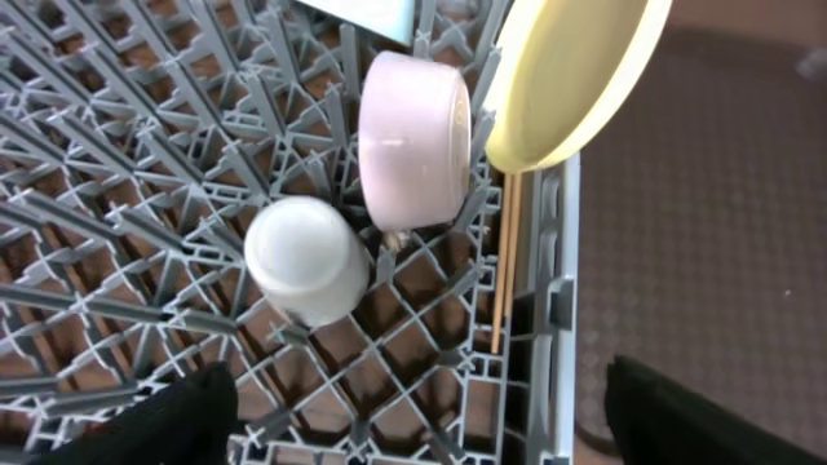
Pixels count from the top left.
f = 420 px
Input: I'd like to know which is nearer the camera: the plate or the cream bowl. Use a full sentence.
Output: Out of the plate and the cream bowl, closest to the camera is the cream bowl.
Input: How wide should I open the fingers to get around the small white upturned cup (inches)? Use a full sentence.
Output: The span of the small white upturned cup from edge to edge is 2.2 inches.
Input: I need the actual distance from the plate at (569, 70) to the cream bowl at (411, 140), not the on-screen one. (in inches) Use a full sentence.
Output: The distance from the plate to the cream bowl is 4.9 inches.
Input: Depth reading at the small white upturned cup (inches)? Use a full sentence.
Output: Measured from the camera, the small white upturned cup is 8.7 inches away.
